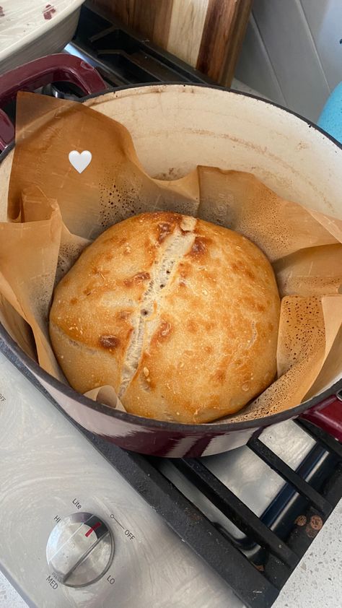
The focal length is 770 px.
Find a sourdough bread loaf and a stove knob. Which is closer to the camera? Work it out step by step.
Sourdough bread loaf: at (169, 318), depth ~ 61.5 cm
Stove knob: at (79, 549), depth ~ 54.8 cm
Comparison: 54.8 < 61.5
Answer: stove knob
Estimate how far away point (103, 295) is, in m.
0.635
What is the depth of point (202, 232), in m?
0.664
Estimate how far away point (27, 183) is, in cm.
63.0
